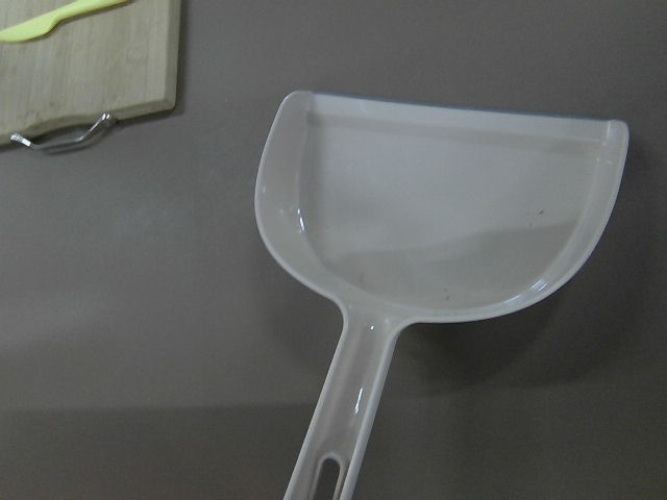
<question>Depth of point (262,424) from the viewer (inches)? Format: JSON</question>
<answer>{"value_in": 13.5}</answer>
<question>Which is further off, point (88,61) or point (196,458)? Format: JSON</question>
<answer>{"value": "point (88,61)"}</answer>
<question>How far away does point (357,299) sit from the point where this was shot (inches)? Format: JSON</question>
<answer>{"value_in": 13.1}</answer>
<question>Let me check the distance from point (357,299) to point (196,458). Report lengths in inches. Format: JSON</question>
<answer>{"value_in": 6.5}</answer>
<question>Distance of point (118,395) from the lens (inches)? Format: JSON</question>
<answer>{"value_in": 15.0}</answer>
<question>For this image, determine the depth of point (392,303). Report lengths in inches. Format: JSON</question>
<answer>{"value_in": 13.1}</answer>
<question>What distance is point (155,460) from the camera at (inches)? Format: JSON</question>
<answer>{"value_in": 14.2}</answer>
